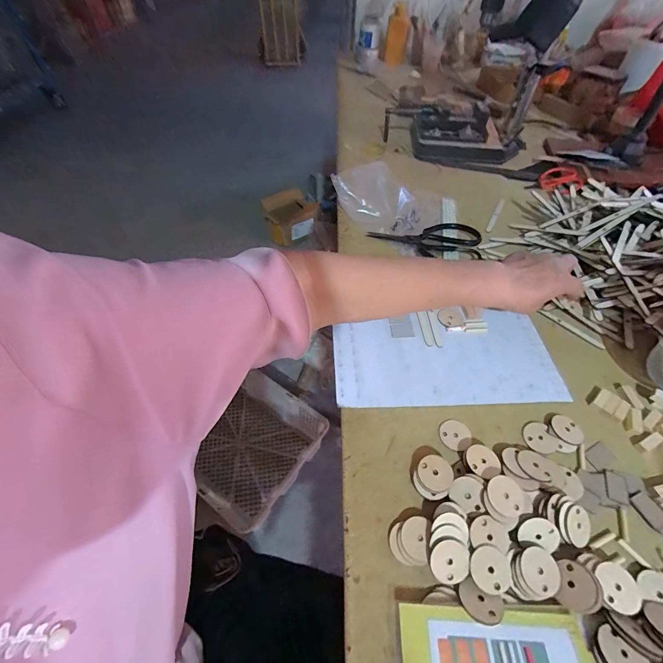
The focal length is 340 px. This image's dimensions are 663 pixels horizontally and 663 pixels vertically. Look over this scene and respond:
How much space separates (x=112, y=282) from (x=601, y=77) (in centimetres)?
134.0

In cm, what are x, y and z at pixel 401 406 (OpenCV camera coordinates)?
(8.1, 8.7, 39.1)

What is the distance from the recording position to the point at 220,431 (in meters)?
1.138

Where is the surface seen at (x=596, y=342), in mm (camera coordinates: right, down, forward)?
(362, 15, 459)

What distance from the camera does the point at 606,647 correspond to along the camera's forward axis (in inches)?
10.06

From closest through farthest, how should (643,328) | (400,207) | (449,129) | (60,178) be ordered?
1. (643,328)
2. (400,207)
3. (449,129)
4. (60,178)

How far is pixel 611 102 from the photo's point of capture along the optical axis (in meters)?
0.923

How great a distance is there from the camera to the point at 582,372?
0.432 metres

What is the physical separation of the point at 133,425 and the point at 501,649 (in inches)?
12.29

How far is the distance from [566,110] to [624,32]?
46.7 centimetres

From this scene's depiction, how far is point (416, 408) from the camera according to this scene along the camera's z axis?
0.389m

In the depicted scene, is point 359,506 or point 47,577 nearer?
point 47,577

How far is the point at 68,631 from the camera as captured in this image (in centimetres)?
19.8

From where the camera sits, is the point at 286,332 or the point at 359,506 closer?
the point at 286,332

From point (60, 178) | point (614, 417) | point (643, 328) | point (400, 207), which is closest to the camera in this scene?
point (614, 417)

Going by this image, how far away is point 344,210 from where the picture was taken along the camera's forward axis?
2.037 feet

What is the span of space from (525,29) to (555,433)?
0.728m

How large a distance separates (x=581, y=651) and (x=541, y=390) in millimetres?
237

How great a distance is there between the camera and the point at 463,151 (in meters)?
0.779

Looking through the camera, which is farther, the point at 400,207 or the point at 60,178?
the point at 60,178

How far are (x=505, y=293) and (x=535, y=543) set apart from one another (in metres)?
0.244

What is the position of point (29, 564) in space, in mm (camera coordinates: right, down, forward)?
(-161, 124, 179)

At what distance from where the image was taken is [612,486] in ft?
1.115
